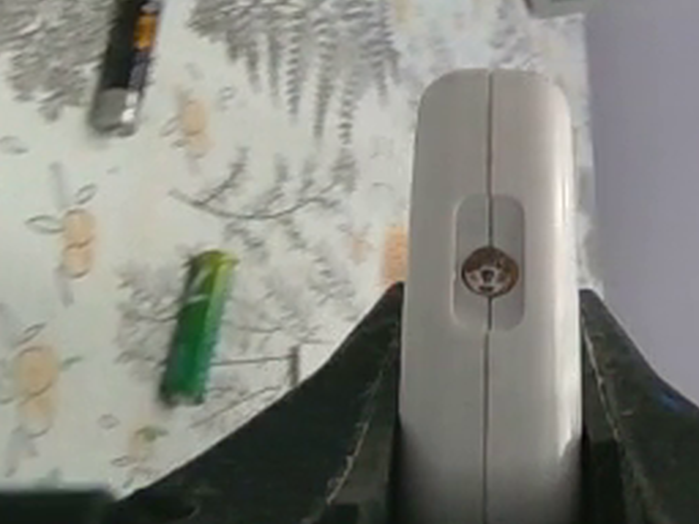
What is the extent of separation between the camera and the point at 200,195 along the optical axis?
317mm

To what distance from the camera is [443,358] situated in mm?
101

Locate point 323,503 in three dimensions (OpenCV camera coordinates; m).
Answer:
(-0.002, 0.017, 0.077)

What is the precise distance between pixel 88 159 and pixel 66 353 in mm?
48

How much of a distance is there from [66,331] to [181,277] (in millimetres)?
48

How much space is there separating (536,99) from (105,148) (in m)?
0.190

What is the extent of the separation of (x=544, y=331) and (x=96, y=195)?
196 mm

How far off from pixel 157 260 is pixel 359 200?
5.11 inches

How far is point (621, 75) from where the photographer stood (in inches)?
32.76

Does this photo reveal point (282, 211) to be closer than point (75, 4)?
No

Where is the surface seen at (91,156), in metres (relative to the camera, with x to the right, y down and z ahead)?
(-0.063, -0.026, 0.276)

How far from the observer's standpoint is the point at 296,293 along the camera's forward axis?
364 mm

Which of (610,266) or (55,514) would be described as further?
(610,266)

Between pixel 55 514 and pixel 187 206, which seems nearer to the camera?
pixel 55 514

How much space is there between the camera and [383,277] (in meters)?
0.429

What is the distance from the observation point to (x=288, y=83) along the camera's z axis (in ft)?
1.211

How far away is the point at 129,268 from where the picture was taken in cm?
28.6

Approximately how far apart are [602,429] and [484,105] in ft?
0.118

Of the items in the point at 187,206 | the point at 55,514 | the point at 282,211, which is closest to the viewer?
the point at 55,514

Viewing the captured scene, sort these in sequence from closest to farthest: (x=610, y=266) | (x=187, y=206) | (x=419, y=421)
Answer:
1. (x=419, y=421)
2. (x=187, y=206)
3. (x=610, y=266)

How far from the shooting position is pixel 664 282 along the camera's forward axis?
79.7 cm

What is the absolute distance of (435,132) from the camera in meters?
0.110

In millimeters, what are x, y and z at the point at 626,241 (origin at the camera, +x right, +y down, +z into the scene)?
(215, -15, 813)
